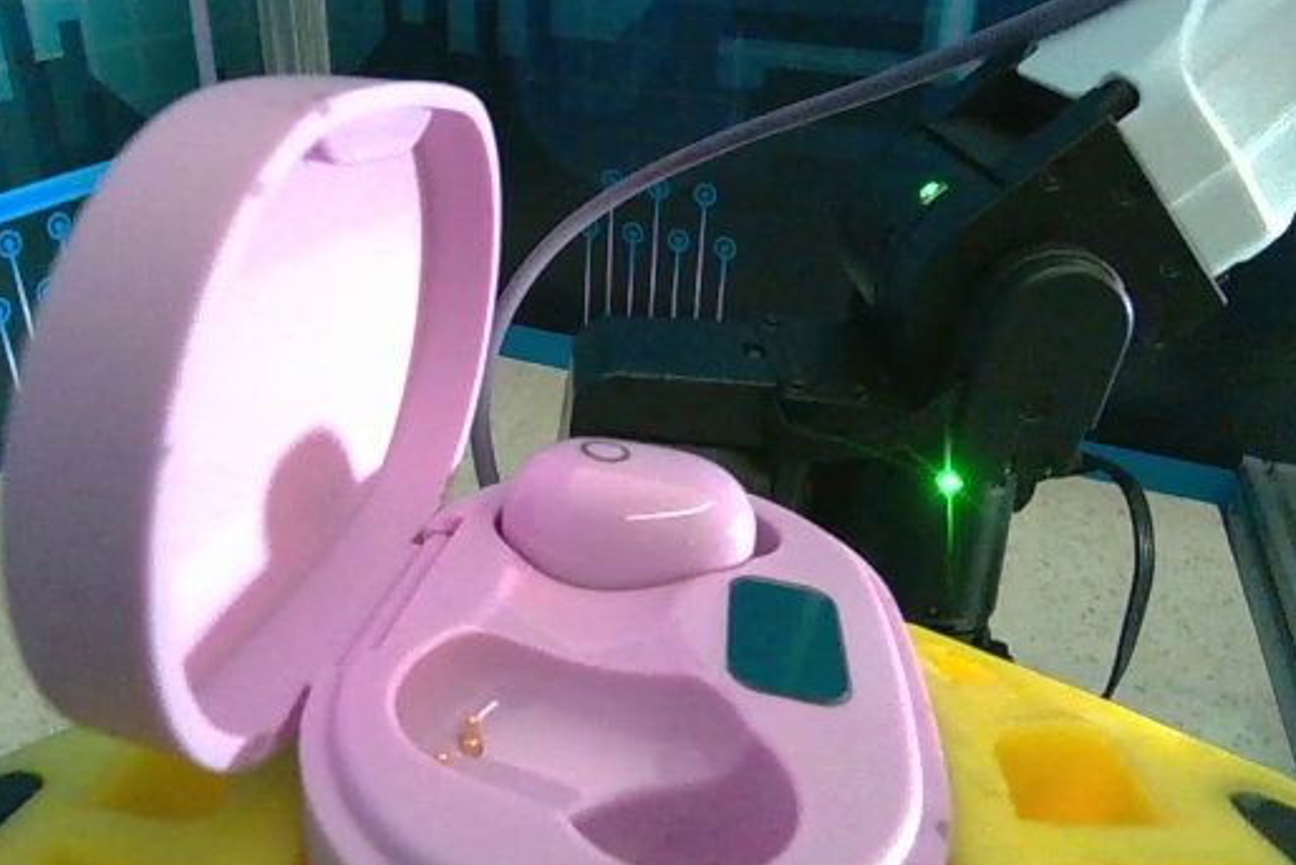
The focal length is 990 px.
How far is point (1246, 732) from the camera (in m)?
0.437
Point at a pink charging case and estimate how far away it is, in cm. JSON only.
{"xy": [596, 694], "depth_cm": 7.1}
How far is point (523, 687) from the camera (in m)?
0.072
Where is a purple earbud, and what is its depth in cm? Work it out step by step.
Location: (601, 513)
Edges: (503, 514), (755, 514)
Size in the image = 755 - 503 = 252 px
True size ≈ 2.3 cm
Distance from the camera = focal length × true size / size in the image = 990 × 2.3 / 252 = 9.0 cm
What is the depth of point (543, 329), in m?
0.820
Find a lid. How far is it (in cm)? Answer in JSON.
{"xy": [243, 409], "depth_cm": 8.4}
